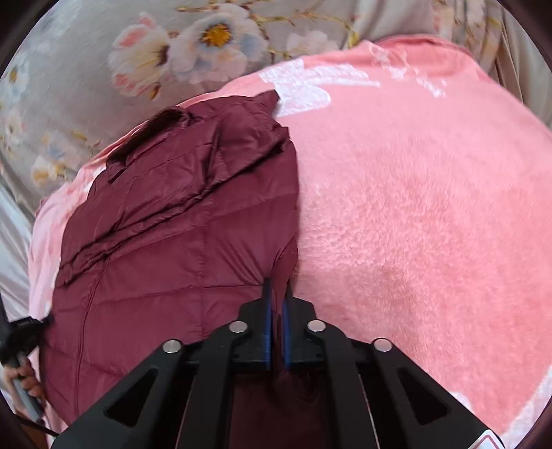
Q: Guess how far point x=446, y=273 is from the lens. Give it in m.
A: 0.101
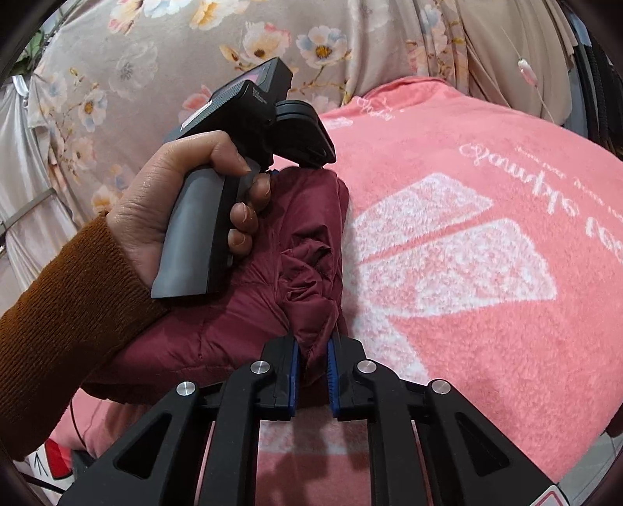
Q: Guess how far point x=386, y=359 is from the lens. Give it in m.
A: 0.118
